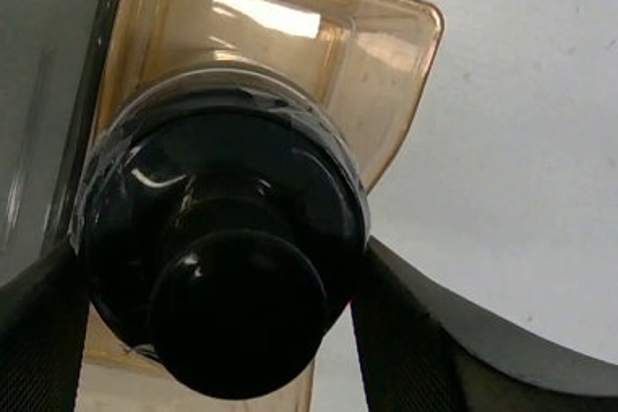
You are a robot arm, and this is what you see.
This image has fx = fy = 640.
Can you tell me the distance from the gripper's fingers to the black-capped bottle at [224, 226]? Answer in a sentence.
Measured at the fingertips, my distance to the black-capped bottle at [224, 226] is 5.3 cm.
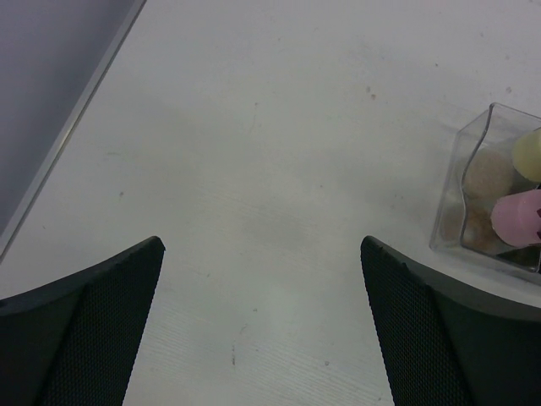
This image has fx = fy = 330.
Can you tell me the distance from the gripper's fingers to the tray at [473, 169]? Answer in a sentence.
Measured at the fingertips, my distance to the tray at [473, 169] is 33.3 cm.
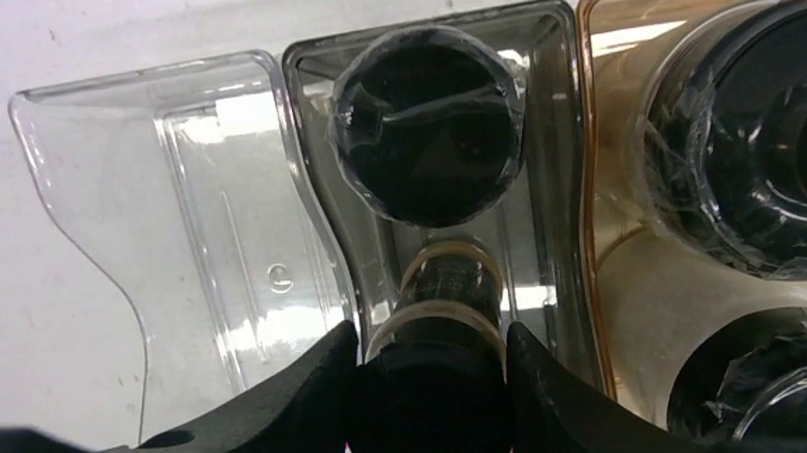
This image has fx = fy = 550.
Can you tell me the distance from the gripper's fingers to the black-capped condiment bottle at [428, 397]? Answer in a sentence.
Measured at the fingertips, my distance to the black-capped condiment bottle at [428, 397] is 2.8 cm.
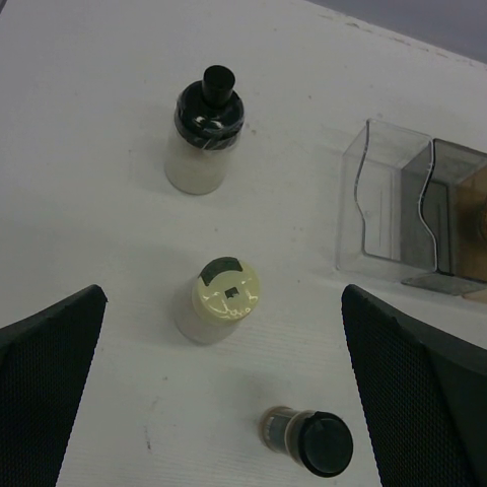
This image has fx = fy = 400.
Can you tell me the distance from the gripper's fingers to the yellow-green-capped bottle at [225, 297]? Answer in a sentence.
Measured at the fingertips, my distance to the yellow-green-capped bottle at [225, 297] is 13.3 cm.
